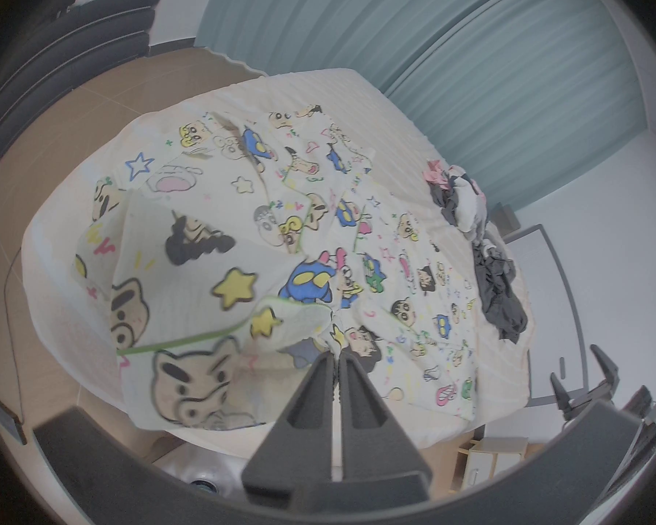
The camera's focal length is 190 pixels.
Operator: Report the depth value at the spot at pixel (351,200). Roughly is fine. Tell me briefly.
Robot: Maybe 258 mm.
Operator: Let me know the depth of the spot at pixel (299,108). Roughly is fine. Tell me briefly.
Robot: About 302 mm from the camera.
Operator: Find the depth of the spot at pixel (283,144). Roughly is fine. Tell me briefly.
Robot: About 227 mm from the camera.
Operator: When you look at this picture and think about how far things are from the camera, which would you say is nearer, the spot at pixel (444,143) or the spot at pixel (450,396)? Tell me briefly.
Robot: The spot at pixel (450,396), by the look of it.
